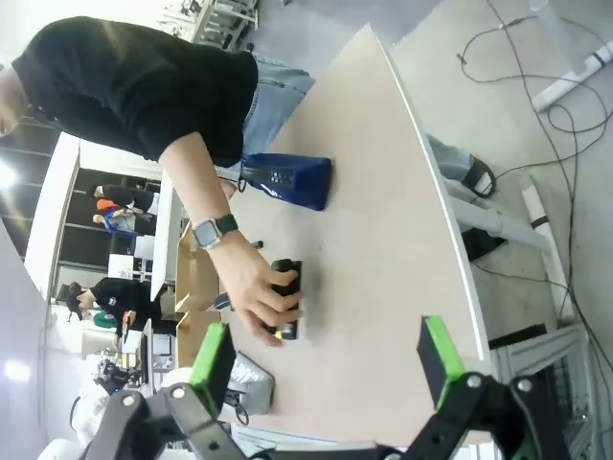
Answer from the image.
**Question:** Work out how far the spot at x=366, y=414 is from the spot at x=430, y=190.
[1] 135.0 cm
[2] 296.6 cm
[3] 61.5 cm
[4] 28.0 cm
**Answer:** 4

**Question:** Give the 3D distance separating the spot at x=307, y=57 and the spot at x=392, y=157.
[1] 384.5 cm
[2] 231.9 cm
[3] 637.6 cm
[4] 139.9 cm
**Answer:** 2

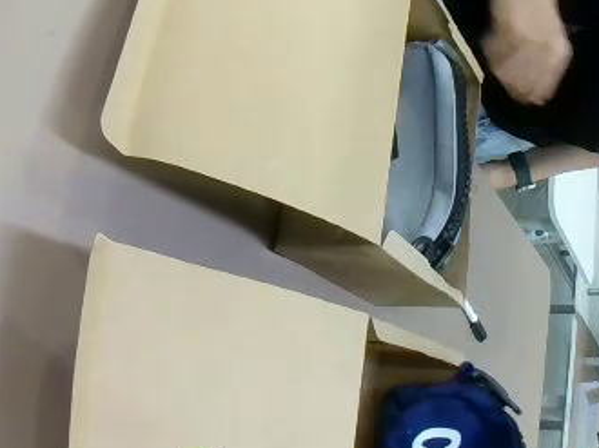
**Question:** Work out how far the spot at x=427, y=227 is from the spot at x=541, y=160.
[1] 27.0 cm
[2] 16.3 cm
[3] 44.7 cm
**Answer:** 3

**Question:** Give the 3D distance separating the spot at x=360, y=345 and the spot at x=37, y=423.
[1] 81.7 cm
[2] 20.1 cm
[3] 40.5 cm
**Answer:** 2

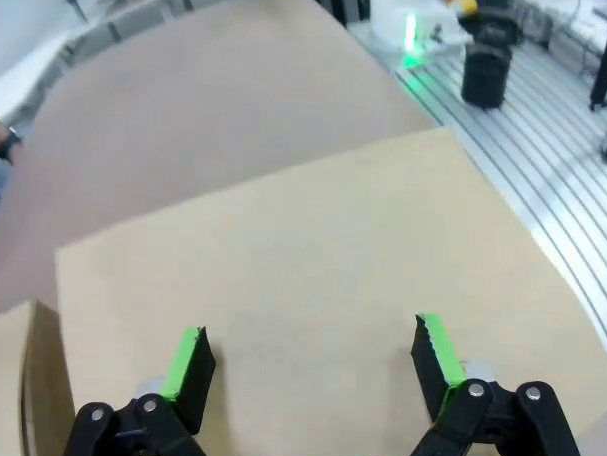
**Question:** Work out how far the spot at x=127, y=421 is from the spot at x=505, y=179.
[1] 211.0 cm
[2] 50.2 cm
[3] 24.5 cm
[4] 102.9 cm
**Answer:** 2

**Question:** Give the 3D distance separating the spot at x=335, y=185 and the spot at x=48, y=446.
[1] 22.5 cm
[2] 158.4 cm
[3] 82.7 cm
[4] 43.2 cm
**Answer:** 1

